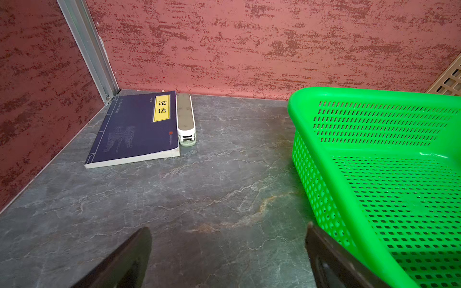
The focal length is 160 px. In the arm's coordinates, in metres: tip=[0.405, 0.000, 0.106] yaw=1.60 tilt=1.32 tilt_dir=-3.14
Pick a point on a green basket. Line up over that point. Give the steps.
Green basket: at (377, 153)
Going straight down, the gripper lands at: (220, 277)
Gap right in the picture ~ 0.281 m
Gap up in the picture ~ 0.172 m
Picture right, in the arm's axes = (cos(yaw), sin(yaw)) = (cos(1.60), sin(1.60)) = (-0.029, 1.000)
Picture up, in the arm's axes = (-sin(yaw), cos(yaw)) = (-1.000, -0.029)
Move = gap right * picture right + gap up * picture up = 0.281 * (-0.029, 1.000) + 0.172 * (-1.000, -0.029) = (-0.180, 0.276) m
Goal = tip + move = (0.405, 0.000) + (-0.180, 0.276) = (0.225, 0.276) m
Length of the move = sqrt((-0.180)**2 + 0.276**2) = 0.330 m
Lined up before moving (within 0.02 m)? 0.330 >= 0.02, so no
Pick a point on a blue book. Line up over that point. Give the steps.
Blue book: at (136, 135)
Going straight down, the gripper lands at: (220, 277)
Gap right in the picture ~ -0.150 m
Gap up in the picture ~ 0.177 m
Picture right, in the arm's axes = (cos(yaw), sin(yaw)) = (cos(1.60), sin(1.60)) = (-0.029, 1.000)
Picture up, in the arm's axes = (-sin(yaw), cos(yaw)) = (-1.000, -0.029)
Move = gap right * picture right + gap up * picture up = -0.150 * (-0.029, 1.000) + 0.177 * (-1.000, -0.029) = (-0.173, -0.155) m
Goal = tip + move = (0.405, 0.000) + (-0.173, -0.155) = (0.232, -0.155) m
Length of the move = sqrt((-0.173)**2 + (-0.155)**2) = 0.232 m
Lined up before moving (within 0.02 m)? 0.232 >= 0.02, so no
